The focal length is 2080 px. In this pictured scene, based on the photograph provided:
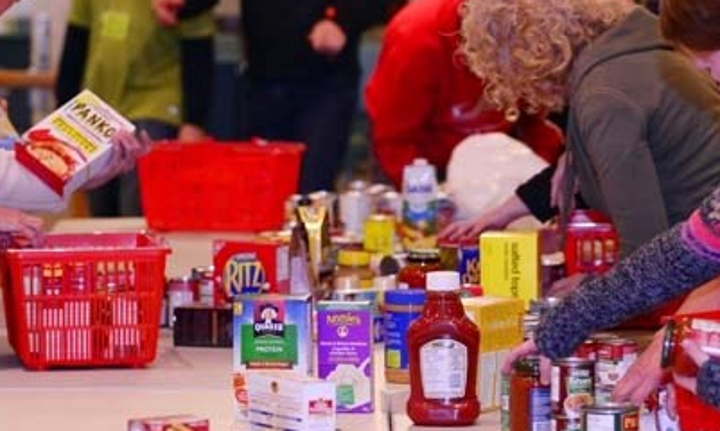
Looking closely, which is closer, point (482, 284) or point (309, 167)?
point (482, 284)

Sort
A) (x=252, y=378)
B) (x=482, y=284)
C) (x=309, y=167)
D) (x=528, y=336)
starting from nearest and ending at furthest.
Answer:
(x=252, y=378) < (x=528, y=336) < (x=482, y=284) < (x=309, y=167)

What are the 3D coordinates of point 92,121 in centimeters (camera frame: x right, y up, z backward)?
(-54, 19, -425)

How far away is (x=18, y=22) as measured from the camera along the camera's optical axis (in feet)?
29.5

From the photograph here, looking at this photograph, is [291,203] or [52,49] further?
[52,49]

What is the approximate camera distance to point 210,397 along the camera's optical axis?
12.0 feet

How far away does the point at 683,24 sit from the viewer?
2.85 metres

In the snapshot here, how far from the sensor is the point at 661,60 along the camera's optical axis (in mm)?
4191

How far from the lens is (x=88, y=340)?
3958 millimetres

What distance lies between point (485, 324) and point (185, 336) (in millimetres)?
914

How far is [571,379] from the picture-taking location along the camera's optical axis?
3.21 meters

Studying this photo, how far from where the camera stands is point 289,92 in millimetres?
7639

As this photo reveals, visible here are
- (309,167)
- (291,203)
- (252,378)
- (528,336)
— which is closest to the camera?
(252,378)

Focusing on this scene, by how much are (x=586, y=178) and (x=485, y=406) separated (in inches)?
36.8

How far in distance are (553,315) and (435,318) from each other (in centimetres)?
21

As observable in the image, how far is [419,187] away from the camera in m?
5.33

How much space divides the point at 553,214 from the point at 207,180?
46.9 inches

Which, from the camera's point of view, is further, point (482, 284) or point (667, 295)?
point (482, 284)

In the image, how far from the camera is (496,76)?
14.3 feet

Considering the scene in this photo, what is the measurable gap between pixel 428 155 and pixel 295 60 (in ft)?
4.29

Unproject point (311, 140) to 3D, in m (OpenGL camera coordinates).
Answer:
(-0.18, 0.27, -7.58)

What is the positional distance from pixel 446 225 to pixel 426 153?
3.49 feet

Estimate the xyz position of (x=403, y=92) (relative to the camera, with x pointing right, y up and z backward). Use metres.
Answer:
(0.13, 0.37, -6.18)
